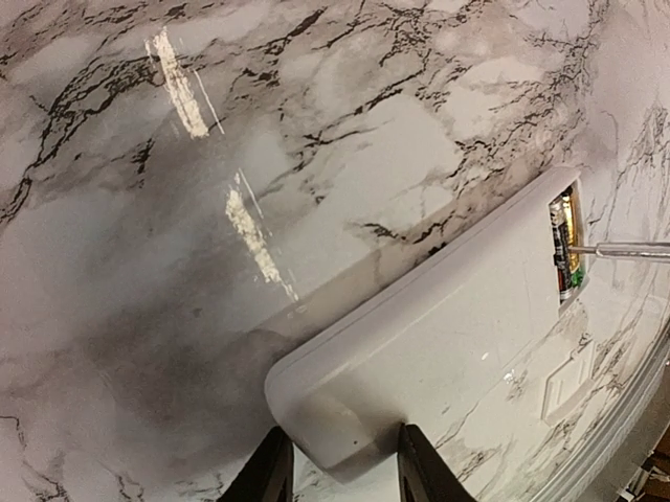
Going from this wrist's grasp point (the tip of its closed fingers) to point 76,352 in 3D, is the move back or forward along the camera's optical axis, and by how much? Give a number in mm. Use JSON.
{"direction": "back", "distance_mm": 23}

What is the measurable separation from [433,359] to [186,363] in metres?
0.065

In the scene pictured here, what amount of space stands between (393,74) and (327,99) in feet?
0.071

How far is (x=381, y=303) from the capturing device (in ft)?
0.292

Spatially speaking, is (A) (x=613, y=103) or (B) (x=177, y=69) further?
(A) (x=613, y=103)

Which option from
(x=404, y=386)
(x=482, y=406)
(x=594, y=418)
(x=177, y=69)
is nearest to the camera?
(x=177, y=69)

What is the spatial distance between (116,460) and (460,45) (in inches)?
6.53

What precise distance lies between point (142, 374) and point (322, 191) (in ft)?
0.219

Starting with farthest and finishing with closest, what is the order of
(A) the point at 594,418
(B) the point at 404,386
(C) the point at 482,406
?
(A) the point at 594,418 > (C) the point at 482,406 > (B) the point at 404,386

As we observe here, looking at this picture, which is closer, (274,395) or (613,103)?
(274,395)

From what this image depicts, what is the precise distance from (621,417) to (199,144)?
1.308 ft

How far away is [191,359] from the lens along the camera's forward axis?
0.271 ft

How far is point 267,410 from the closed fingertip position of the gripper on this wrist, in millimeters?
24

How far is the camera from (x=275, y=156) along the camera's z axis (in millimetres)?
81

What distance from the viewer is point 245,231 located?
8.2cm

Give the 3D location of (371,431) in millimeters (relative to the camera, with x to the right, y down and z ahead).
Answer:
(8, 46, 87)

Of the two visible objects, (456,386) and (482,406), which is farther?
(482,406)

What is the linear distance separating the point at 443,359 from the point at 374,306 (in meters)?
0.025

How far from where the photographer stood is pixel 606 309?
6.70 inches

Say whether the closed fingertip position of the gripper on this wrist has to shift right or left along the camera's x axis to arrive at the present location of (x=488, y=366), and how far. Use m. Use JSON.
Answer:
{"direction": "right", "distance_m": 0.045}

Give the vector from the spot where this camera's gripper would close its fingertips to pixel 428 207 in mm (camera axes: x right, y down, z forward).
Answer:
(25, -68, 8)

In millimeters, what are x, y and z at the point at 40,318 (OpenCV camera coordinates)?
(-74, 15, 64)

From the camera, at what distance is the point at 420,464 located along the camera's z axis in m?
0.069

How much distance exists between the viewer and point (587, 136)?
0.131 m

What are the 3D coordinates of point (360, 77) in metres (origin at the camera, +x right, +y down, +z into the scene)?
(0.005, -0.048, 0.085)

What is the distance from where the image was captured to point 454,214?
106 millimetres

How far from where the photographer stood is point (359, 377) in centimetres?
8.2
